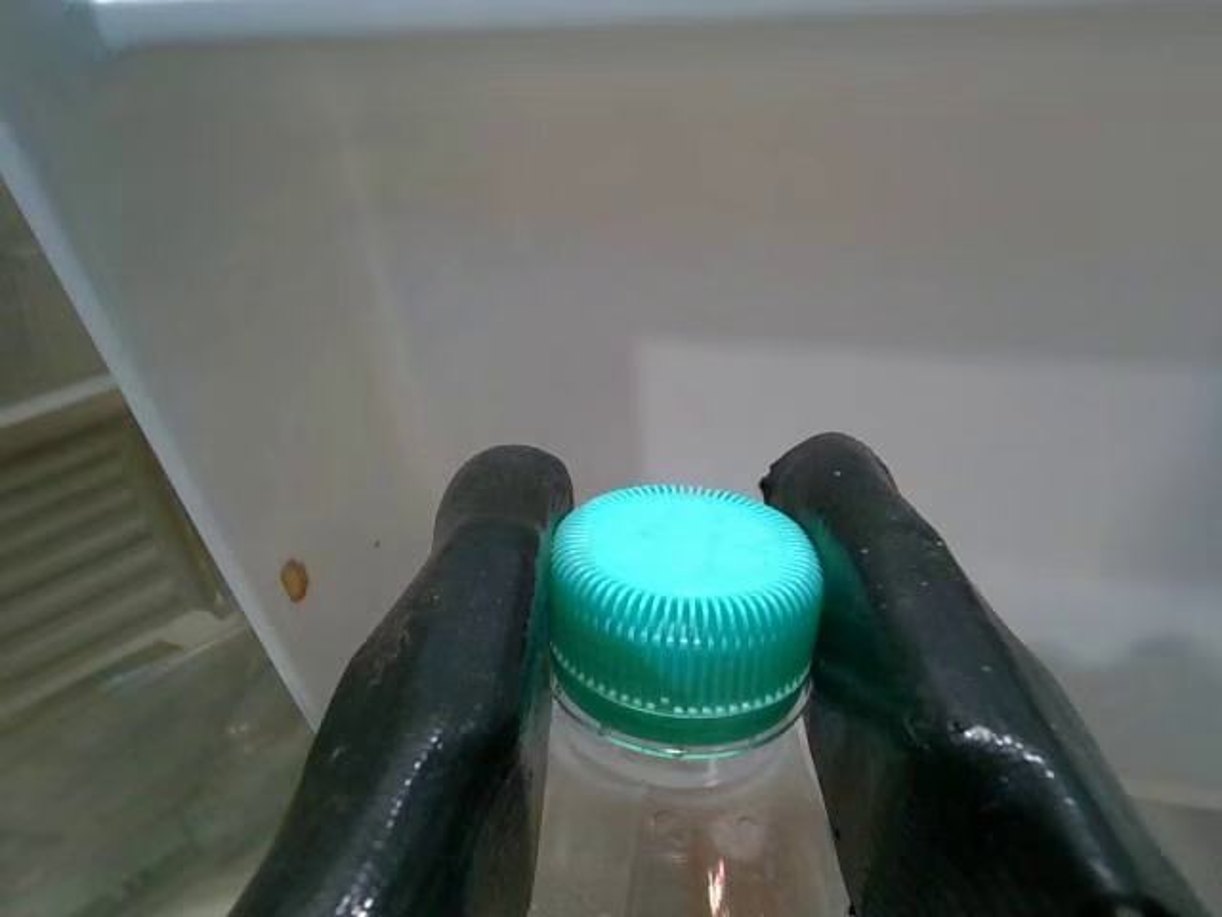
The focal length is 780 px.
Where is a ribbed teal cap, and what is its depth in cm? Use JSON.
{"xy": [684, 587], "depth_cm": 7.4}
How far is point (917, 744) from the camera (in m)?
0.059
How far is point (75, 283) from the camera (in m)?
0.149
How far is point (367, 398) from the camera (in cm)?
23.1
